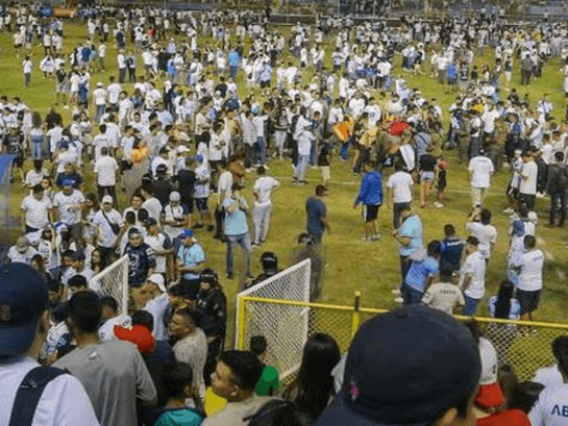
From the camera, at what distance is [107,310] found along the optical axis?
710 cm

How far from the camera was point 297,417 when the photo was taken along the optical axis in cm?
326

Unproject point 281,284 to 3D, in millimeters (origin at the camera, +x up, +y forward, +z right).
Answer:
(-770, 9865, -25)

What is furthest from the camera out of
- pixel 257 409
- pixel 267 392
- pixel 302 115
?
pixel 302 115

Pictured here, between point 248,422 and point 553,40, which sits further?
point 553,40

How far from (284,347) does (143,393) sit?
482 centimetres

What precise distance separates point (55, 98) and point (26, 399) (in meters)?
25.3

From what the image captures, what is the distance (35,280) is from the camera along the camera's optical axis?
2861mm

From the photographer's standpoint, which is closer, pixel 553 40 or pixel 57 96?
pixel 57 96

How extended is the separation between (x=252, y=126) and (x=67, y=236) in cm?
753

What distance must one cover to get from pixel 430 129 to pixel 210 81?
7.39 meters

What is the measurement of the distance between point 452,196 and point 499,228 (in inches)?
88.3

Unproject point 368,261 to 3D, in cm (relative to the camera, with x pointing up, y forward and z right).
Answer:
(-77, 1464, 132)

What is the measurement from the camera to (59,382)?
263 centimetres

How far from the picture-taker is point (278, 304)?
9.08 m

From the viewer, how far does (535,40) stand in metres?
36.8

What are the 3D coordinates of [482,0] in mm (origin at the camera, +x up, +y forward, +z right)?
(10415, 46640, 9650)

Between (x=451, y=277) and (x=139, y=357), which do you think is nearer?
(x=139, y=357)

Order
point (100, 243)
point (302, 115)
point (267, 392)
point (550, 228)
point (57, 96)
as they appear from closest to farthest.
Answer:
point (267, 392)
point (100, 243)
point (550, 228)
point (302, 115)
point (57, 96)

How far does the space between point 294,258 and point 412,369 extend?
31.5 ft

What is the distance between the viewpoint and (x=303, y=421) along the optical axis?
128 inches

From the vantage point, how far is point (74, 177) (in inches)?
562

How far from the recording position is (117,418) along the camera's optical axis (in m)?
4.44
